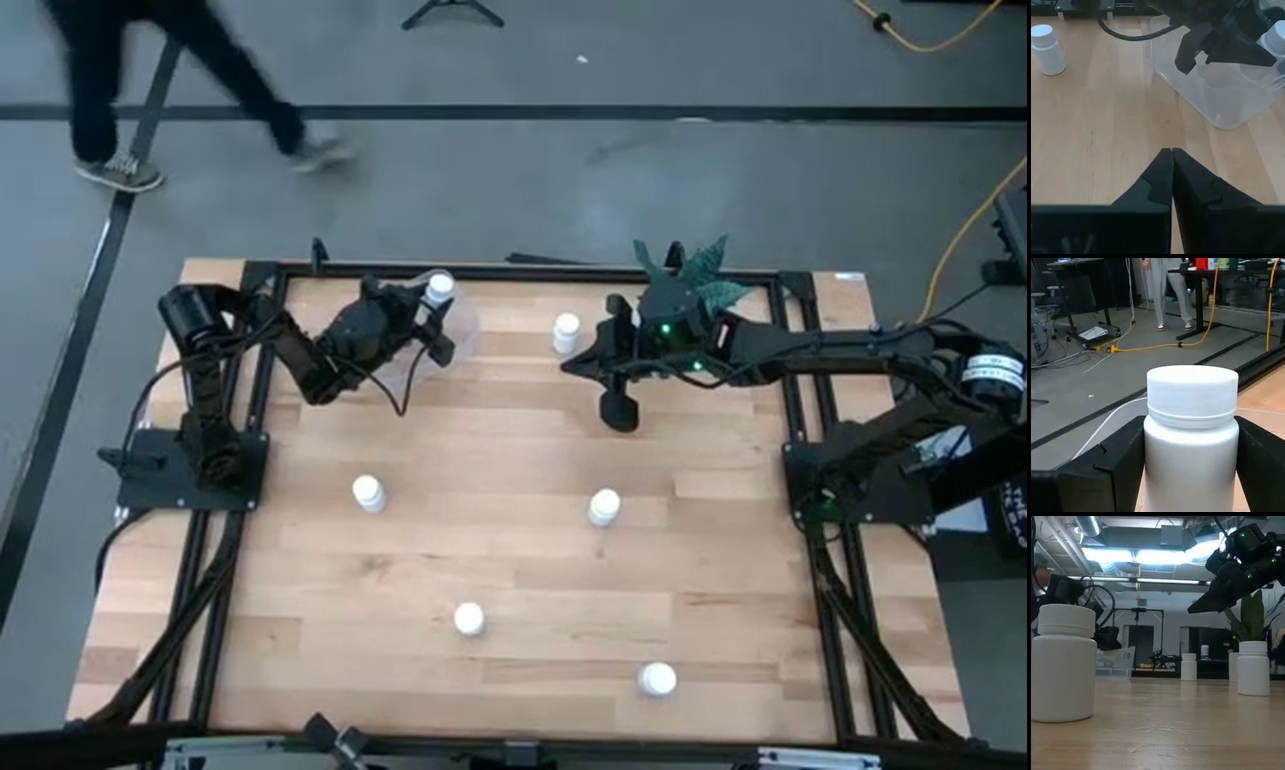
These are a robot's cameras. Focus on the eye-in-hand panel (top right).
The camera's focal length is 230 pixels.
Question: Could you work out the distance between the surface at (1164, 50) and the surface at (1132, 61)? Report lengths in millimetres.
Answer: 77

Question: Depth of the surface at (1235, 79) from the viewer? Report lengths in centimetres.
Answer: 29.4

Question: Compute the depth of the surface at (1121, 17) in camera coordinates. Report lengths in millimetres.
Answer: 527

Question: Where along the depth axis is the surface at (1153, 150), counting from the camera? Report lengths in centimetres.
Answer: 29.4

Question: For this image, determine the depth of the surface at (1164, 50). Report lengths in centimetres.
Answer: 36.6

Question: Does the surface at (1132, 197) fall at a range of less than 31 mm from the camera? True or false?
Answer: false

